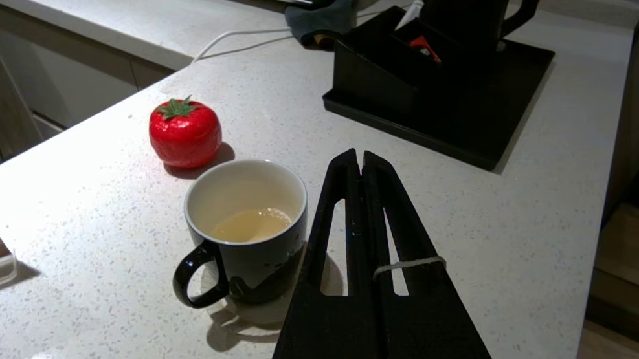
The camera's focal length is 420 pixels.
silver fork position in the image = not in the image
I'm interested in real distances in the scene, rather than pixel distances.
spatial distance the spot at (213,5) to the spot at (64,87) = 18.9 inches
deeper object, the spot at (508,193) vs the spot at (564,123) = the spot at (564,123)
